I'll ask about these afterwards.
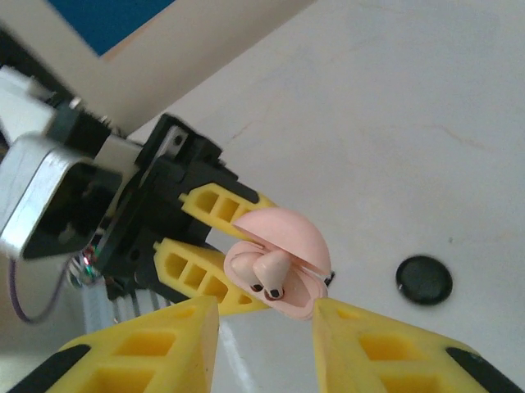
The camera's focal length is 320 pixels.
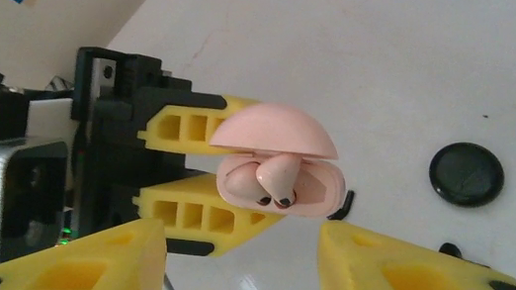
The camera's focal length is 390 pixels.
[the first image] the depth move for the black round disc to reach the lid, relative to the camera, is closer
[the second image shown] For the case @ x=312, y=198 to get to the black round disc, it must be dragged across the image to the right.
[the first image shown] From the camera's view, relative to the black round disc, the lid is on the left.
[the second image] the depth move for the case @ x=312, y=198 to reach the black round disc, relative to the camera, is farther
